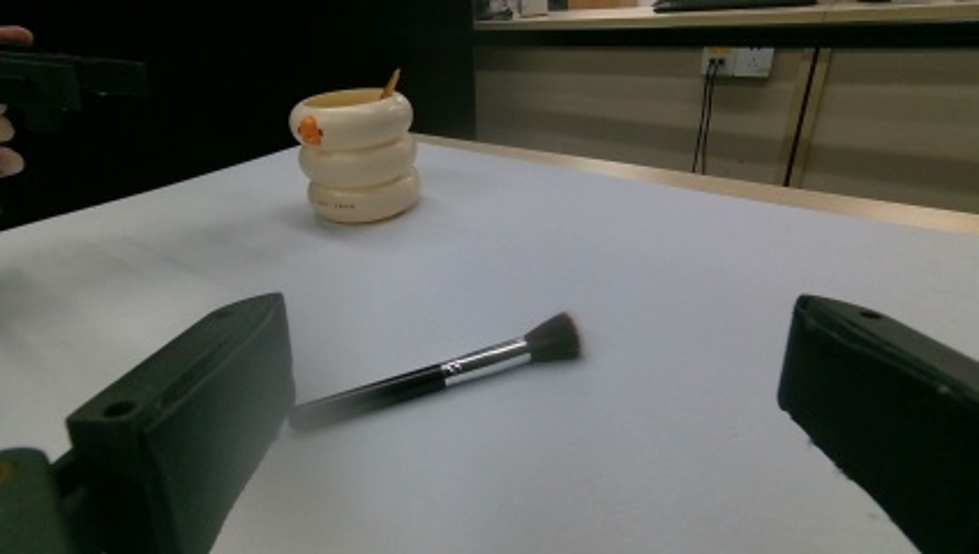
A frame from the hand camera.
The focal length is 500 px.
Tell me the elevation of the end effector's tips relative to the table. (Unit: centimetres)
The tips are 10.8 cm up.
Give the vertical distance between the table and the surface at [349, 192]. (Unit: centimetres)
Its height is 3.2 cm.
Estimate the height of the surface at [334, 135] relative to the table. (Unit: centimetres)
Its height is 8.1 cm.
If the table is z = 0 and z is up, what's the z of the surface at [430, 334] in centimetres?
It's 0.0 cm up.
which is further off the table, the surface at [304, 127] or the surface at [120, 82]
The surface at [120, 82] is higher.
